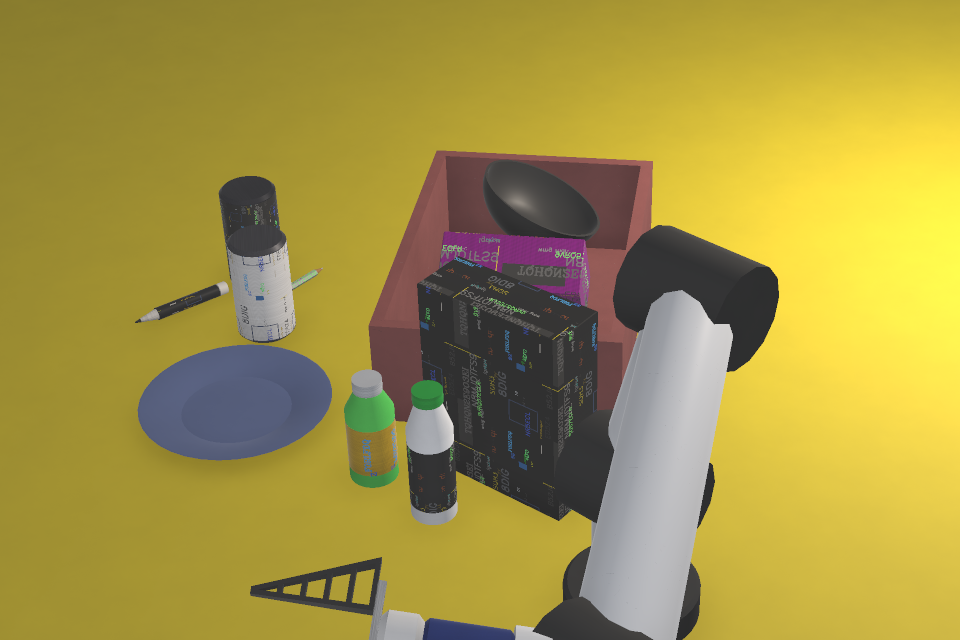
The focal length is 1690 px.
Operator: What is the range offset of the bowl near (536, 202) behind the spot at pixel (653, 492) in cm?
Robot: Roughly 75 centimeters farther from the camera.
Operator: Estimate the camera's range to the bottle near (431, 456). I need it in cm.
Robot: The bottle near (431, 456) sits about 160 centimeters away.
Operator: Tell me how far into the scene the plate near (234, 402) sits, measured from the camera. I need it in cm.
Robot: The plate near (234, 402) sits about 182 centimeters away.
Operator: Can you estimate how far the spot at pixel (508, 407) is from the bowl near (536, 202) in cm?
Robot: Estimated: 42 centimeters.
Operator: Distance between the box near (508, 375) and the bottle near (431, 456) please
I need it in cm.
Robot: approx 11 centimeters
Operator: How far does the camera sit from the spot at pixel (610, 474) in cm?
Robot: It's about 127 centimeters away.
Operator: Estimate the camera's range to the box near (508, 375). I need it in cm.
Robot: The camera is 160 centimeters from the box near (508, 375).
